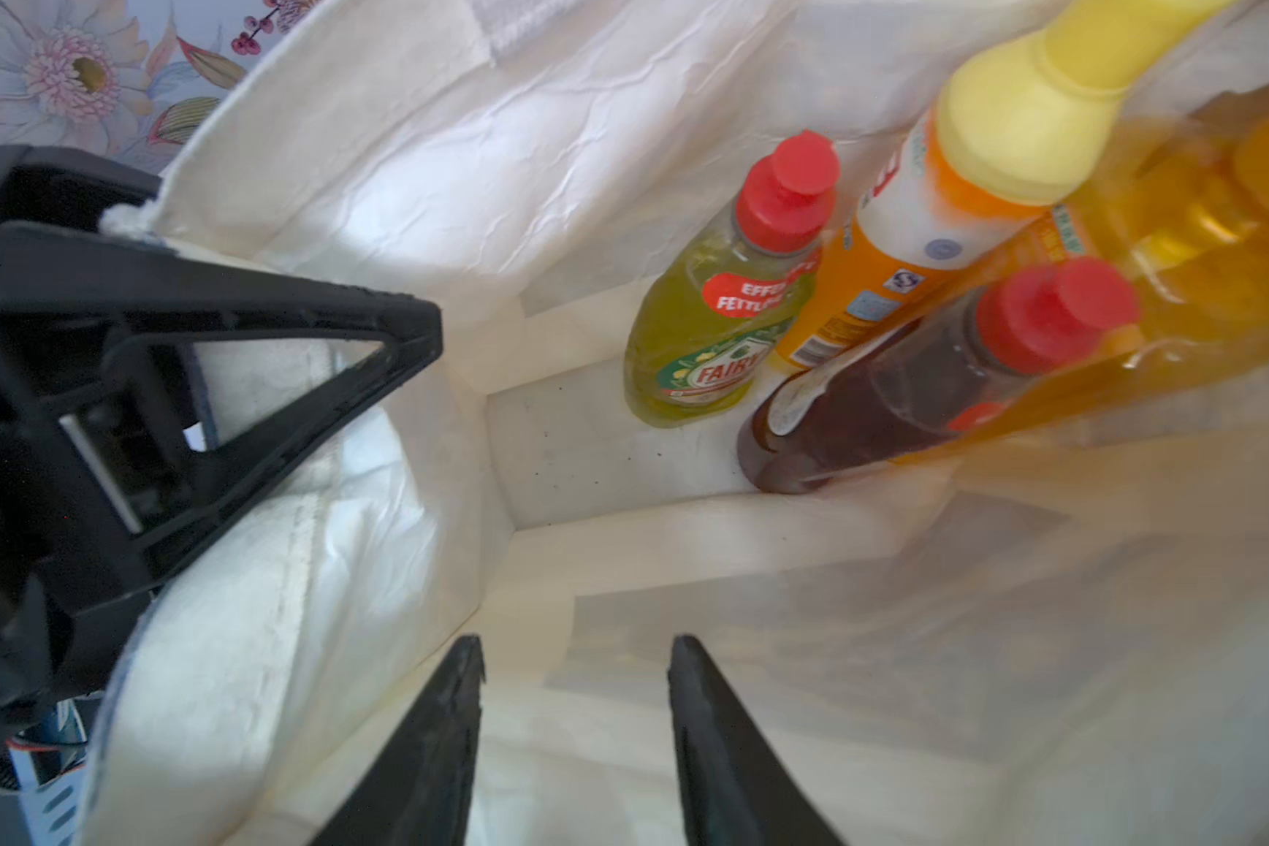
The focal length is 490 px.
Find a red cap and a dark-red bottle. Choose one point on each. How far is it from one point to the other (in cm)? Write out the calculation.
Red cap: pixel (787, 193), depth ≈ 15.1 cm
Dark-red bottle: pixel (885, 402), depth ≈ 18.9 cm
Offset across the image ≈ 8.2 cm
Depth offset = 18.9 - 15.1 = 3.8 cm
Distance = sqrt(offset across the image^2 + depth offset^2) = sqrt(8.2^2 + 3.8^2) = 9.0 cm
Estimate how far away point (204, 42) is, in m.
0.375
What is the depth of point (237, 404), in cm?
9.7
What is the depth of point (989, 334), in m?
0.155
